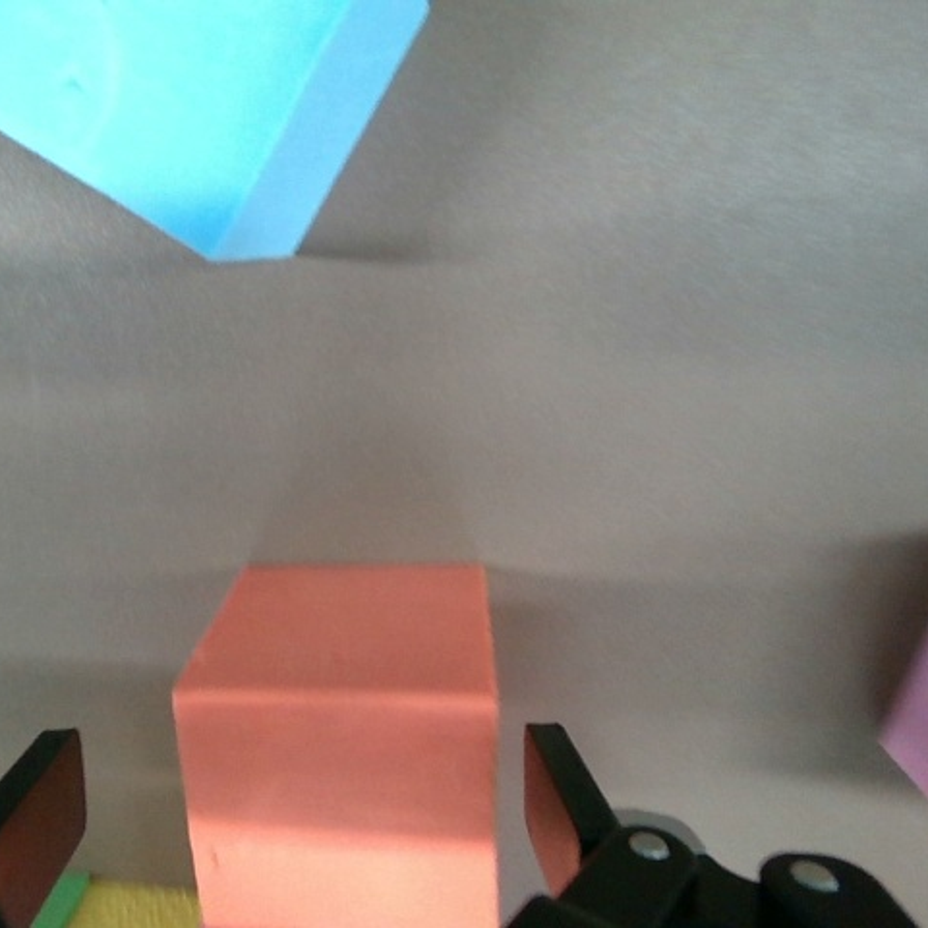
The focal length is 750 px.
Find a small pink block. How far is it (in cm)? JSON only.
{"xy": [339, 704], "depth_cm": 13.5}
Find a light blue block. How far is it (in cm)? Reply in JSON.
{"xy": [215, 115], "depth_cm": 11.1}
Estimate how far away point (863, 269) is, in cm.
15.9
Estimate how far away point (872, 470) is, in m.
0.170
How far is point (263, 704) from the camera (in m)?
0.136
